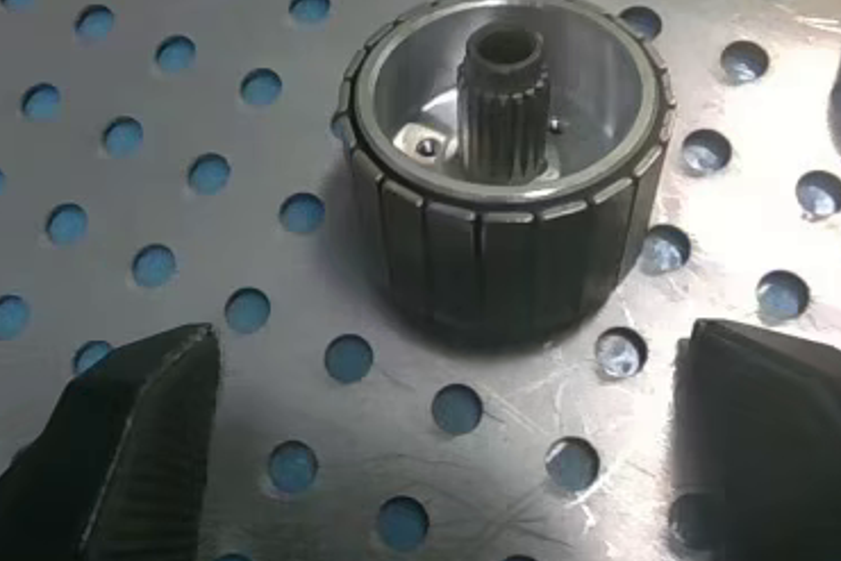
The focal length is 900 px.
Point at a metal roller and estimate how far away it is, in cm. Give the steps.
Location: (505, 114)
Endpoints: (355, 196), (668, 127)
Size in the image = √((668 − 355)² + (196 − 127)²) = 321 px
Actual size ≈ 3.4 cm
Distance from the camera = focal length × actual size ÷ size in the image = 900 × 3.4 ÷ 321 = 9.5 cm
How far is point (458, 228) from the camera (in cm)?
9.2
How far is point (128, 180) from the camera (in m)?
0.126
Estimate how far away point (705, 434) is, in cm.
10.3
